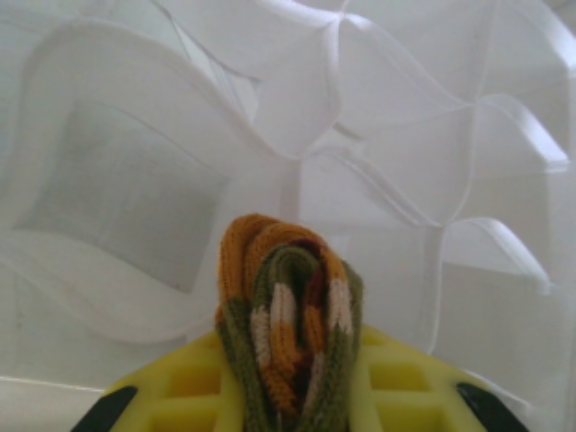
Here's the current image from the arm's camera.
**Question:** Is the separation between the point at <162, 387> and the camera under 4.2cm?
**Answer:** nope

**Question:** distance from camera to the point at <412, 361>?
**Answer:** 7.0cm

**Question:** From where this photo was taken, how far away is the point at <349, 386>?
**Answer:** 6.3cm

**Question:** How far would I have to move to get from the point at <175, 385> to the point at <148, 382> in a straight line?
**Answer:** 0.5cm

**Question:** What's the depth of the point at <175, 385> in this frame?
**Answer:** 6.5cm

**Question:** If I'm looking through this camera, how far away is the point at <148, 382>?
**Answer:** 6.4cm

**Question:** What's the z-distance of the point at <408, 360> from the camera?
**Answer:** 7.0cm

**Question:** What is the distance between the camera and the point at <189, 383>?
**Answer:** 6.6cm

